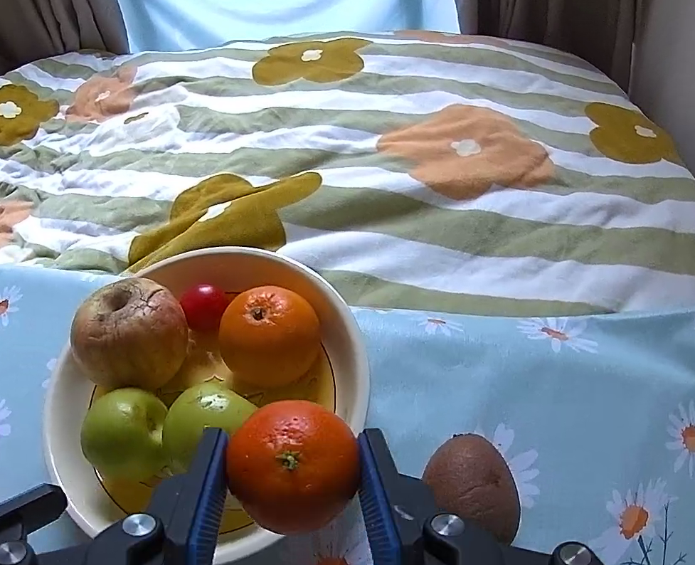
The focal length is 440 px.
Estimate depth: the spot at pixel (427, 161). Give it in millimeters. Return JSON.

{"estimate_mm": 658}

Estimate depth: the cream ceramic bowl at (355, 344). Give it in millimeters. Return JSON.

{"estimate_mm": 229}

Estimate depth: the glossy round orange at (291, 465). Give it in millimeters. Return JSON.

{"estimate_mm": 95}

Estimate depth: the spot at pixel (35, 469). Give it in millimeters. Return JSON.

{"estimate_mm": 223}

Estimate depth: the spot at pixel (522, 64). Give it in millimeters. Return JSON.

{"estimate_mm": 873}

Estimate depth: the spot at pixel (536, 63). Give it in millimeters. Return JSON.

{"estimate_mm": 890}

